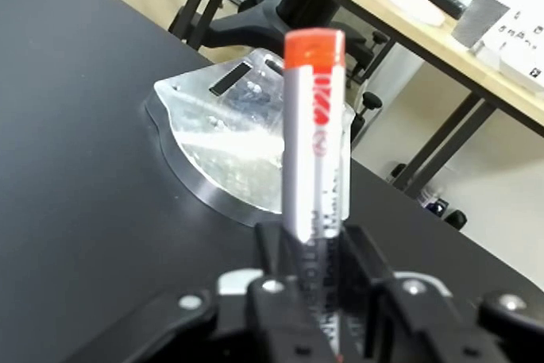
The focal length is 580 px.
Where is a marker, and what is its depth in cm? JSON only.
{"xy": [313, 45], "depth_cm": 16.0}
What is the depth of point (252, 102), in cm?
53.0
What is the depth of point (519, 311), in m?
0.116
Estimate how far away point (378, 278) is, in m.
0.133
